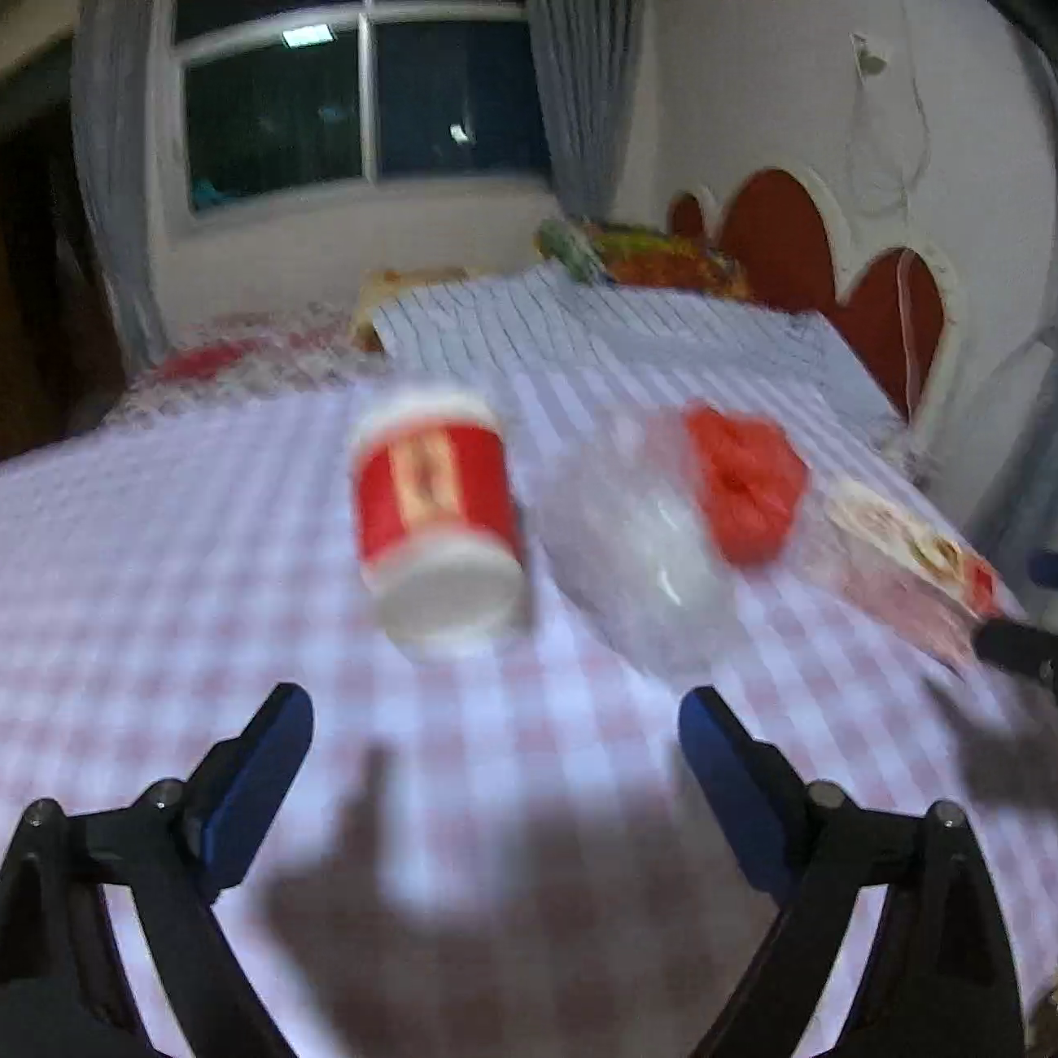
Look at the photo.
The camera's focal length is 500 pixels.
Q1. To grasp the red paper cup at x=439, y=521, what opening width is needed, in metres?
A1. 0.055 m, roughly.

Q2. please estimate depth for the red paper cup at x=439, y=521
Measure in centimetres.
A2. Depth: 15.2 cm.

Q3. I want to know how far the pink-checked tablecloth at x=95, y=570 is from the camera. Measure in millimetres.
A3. Close to 205 mm.

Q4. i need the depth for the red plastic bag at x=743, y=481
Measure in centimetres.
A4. It's 19.3 cm away.

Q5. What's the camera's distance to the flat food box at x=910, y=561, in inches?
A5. About 6.3 in.

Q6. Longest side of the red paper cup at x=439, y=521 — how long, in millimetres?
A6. About 94 mm.

